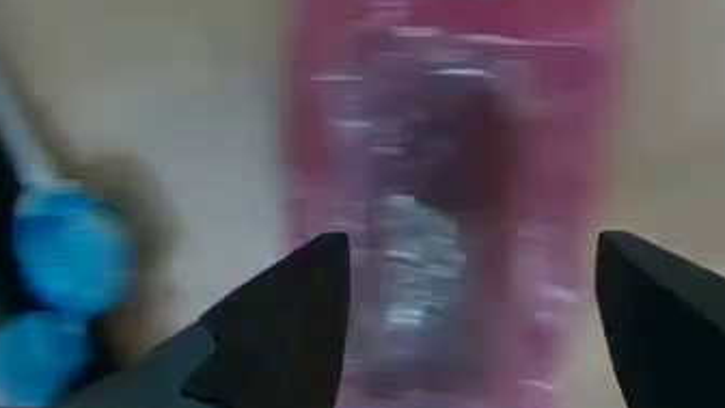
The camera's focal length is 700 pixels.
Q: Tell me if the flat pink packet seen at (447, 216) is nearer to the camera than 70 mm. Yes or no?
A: no
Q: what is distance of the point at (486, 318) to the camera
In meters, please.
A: 0.139 m
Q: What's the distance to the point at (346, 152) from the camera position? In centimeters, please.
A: 13.6 cm
